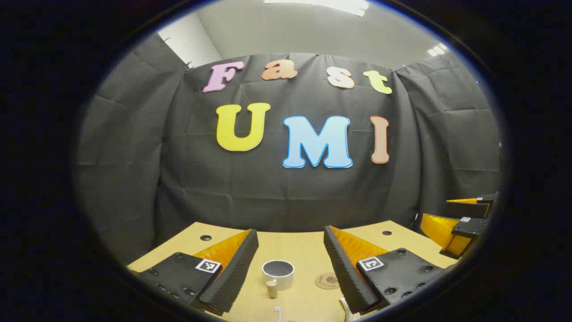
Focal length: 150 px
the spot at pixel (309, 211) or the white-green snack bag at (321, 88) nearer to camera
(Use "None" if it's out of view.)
None

Point to the wooden desktop, then give the depth in inches. (Use "None" if it's out of view.)
(290, 250), 19.4 in

